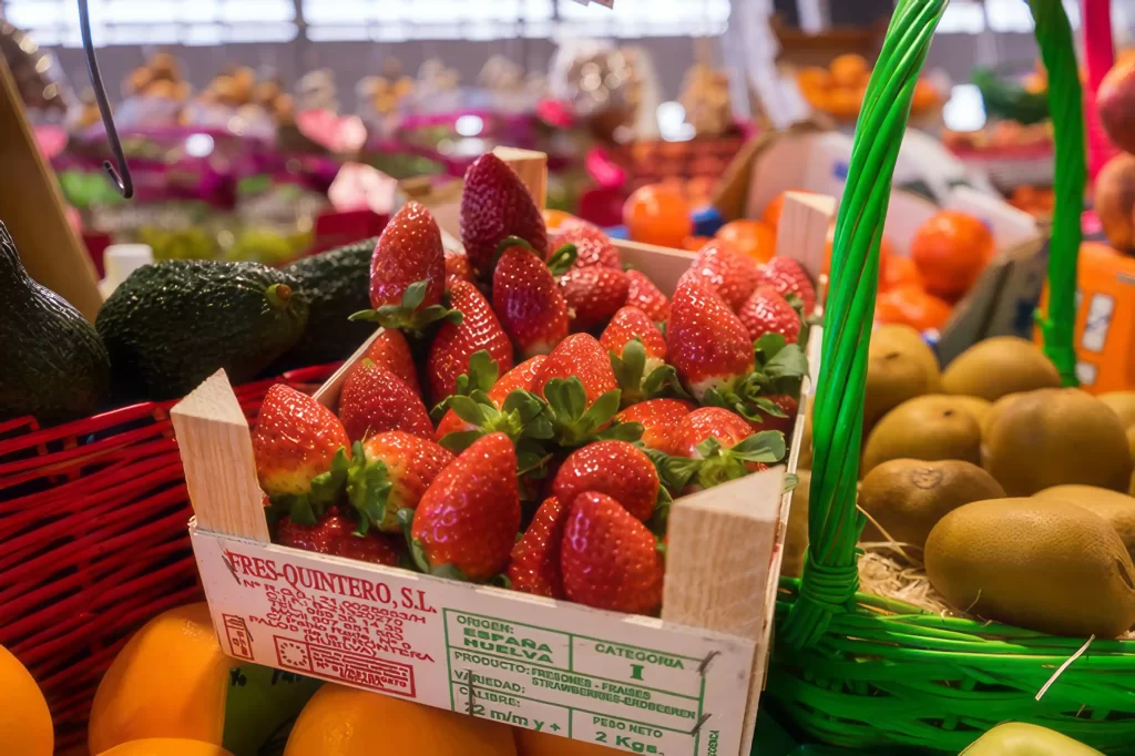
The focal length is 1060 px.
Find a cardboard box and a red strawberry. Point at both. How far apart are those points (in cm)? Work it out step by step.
Cardboard box: at (489, 624), depth: about 38.7 cm
Red strawberry: at (470, 512), depth: about 37.9 cm
Offset across the image: about 4.3 cm
Depth offset = 38.7 - 37.9 = 0.8 cm
Total distance = sqrt(offset across the image^2 + depth offset^2) = sqrt(4.3^2 + 0.8^2) = 4.4 cm
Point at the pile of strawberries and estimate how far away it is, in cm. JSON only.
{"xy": [534, 405], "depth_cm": 41.1}
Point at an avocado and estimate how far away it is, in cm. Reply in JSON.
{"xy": [196, 324], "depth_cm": 47.5}
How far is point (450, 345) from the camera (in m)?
0.479
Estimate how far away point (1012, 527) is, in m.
0.456
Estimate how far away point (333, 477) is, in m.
0.406
